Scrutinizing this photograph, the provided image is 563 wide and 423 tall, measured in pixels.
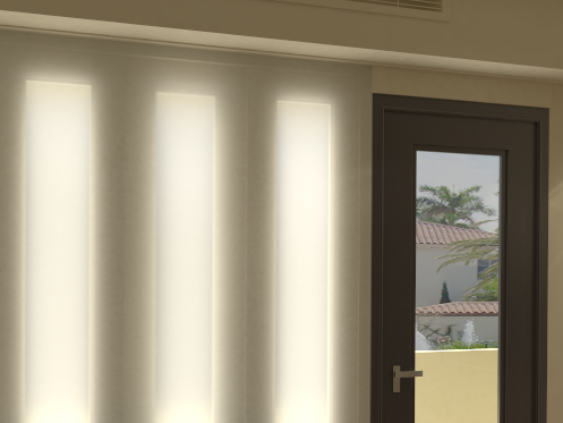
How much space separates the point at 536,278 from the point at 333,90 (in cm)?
145

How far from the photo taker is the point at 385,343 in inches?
191

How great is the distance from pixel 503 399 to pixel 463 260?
754 millimetres

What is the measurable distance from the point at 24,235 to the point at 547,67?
8.39 ft

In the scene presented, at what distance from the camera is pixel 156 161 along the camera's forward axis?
4.51 meters

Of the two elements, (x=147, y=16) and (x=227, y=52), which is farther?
(x=227, y=52)

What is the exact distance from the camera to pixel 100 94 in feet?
14.6

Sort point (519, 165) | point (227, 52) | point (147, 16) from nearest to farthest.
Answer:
1. point (147, 16)
2. point (227, 52)
3. point (519, 165)

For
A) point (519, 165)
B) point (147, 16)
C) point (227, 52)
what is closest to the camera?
point (147, 16)

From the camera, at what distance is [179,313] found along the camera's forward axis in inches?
177

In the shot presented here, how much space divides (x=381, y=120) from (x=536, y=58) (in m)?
0.81

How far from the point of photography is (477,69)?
4.95 meters

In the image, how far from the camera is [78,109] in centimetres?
442

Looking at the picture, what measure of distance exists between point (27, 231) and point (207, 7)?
1.21 m

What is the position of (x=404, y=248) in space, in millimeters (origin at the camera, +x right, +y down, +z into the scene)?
(607, 183, 4916)

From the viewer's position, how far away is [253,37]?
441 cm

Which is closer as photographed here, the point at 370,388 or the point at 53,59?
the point at 53,59

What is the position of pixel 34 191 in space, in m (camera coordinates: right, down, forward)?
(-1.03, -0.08, 4.34)

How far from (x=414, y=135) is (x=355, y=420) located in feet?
4.67

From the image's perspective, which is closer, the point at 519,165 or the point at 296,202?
the point at 296,202

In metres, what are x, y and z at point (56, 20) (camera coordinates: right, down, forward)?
(-0.90, -0.76, 4.22)

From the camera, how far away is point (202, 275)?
4543 millimetres

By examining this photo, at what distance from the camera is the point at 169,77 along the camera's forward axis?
4.56m
